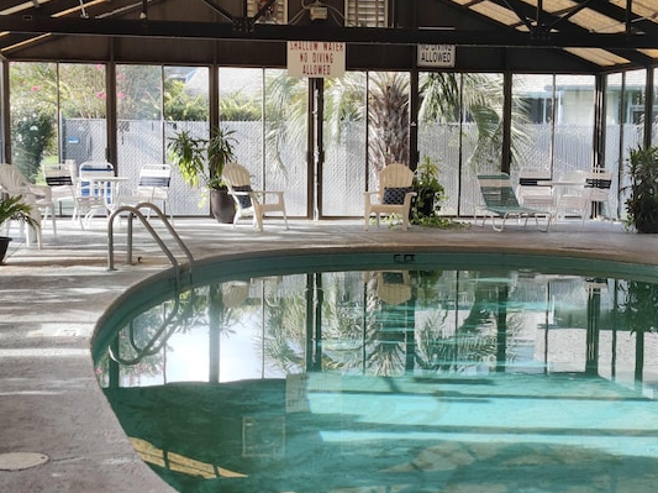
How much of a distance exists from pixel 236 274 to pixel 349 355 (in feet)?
12.6

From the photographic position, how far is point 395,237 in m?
12.5

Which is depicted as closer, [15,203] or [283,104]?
[15,203]

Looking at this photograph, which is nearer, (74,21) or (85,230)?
(74,21)

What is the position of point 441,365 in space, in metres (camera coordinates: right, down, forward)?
(0.76, 0.80, 6.85)

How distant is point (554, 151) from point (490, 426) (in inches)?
451

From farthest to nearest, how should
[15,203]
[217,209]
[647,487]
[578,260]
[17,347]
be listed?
1. [217,209]
2. [578,260]
3. [15,203]
4. [17,347]
5. [647,487]

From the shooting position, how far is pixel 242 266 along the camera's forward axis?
35.8ft

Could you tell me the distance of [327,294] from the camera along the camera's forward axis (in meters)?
9.70

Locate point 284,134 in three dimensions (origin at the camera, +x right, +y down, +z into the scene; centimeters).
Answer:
(-68, -171, 1544)

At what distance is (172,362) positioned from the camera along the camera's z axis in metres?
6.75

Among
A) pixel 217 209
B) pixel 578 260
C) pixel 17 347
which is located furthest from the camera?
pixel 217 209

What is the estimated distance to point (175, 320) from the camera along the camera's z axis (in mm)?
8156

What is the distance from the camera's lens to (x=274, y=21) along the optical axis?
1500 centimetres

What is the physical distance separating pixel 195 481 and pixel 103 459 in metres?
0.73

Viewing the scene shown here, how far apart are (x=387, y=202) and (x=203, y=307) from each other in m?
5.28

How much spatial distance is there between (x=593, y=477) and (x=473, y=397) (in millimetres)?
1498

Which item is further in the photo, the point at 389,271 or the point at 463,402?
the point at 389,271

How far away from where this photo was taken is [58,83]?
1483 centimetres

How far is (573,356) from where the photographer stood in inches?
282

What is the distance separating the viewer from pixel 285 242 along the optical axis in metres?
11.8

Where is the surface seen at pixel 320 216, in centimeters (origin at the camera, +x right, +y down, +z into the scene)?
(-13, -46, 1557)

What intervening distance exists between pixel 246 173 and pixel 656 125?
19.8ft
